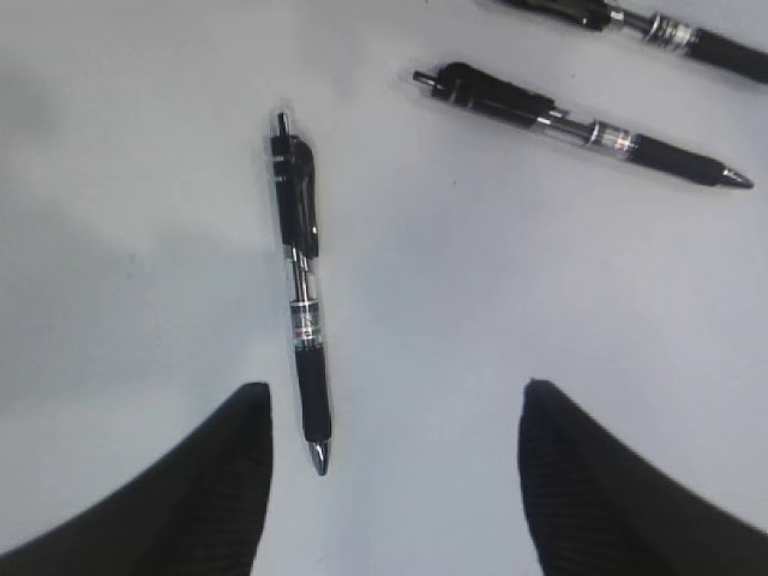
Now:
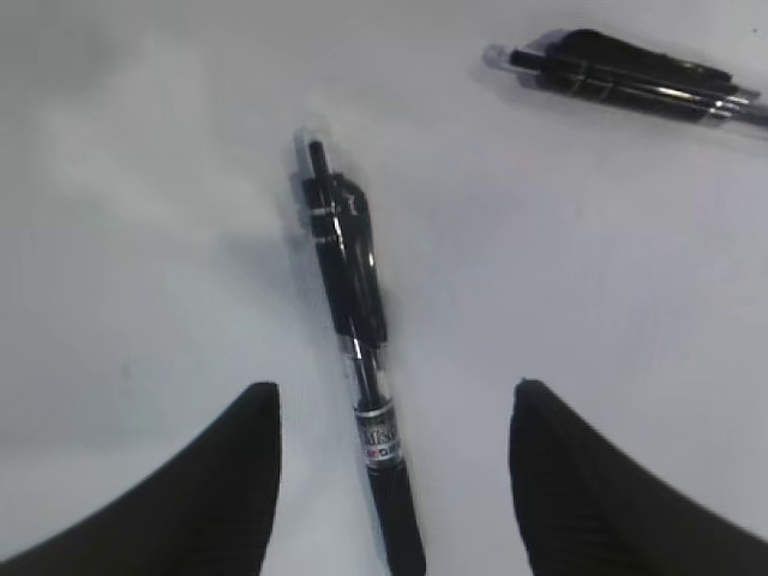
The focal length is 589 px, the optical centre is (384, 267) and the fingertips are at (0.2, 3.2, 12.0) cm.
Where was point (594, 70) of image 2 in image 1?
[463, 86]
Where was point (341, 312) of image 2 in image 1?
[287, 230]
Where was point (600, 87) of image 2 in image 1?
[467, 98]
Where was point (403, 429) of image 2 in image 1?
[324, 317]
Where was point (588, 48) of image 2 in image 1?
[460, 73]
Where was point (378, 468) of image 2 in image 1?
[302, 346]
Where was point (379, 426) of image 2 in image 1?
[306, 314]
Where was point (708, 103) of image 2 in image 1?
[537, 115]
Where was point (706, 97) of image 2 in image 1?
[536, 111]
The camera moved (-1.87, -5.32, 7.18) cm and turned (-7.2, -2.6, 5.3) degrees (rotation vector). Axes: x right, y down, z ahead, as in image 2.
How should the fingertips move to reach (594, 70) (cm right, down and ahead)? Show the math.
Same point in image 1: (463, 86)
Lens distortion: small
With the camera's turn undone = (463, 86) rotated by (7.2, 2.6, -5.3) degrees = (473, -9)
Disparity in x = 473 - 594 = -121 px
Pixels from centre = 473 - 384 = 89 px
Depth = (focal length · move right - pixels from centre · move ahead) / disparity = (589 · (-1.87) - 89 · 7.18) / (-121) = (-1101.43 - 639.02) / (-121) = -1740.45 / (-121) = 14.4 cm
Right of the camera = (x - centre x) · depth / focal length = (594 - 384) · 14.4 / 589 = 5.1 cm
Down from the camera = (y - centre y) · depth / focal length = (70 - 267) · 14.4 / 589 = -4.8 cm
From the fingertips = (right, down, depth) - fingertips = (5.1, -4.8, 14.4) - (0.2, 3.2, 12.0) = (4.9, -8.0, 2.4) cm
Would the fingertips close on that exact spot? no
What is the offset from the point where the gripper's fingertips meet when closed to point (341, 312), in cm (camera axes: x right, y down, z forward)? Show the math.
Same point in image 1: (287, 230)
Lens distortion: small
With the camera's turn undone = (287, 230) rotated by (7.2, 2.6, -5.3) degrees = (307, 163)
Disparity in y = 163 - 312 = -149 px
Pixels from centre = 163 - 267 = -104 px
Depth = (focal length · move down - pixels from centre · move ahead) / disparity = (589 · (-5.32) - (-104) · 7.18) / (-149) = (-3133.48 - (-746.72)) / (-149) = -2386.76 / (-149) = 16.0 cm
Right of the camera = (x - centre x) · depth / focal length = (341 - 384) · 16.0 / 589 = -1.2 cm
Down from the camera = (y - centre y) · depth / focal length = (312 - 267) · 16.0 / 589 = 1.2 cm
From the fingertips = (right, down, depth) - fingertips = (-1.2, 1.2, 16.0) - (0.2, 3.2, 12.0) = (-1.4, -2.0, 4.0) cm
Would the fingertips close on that exact spot? no
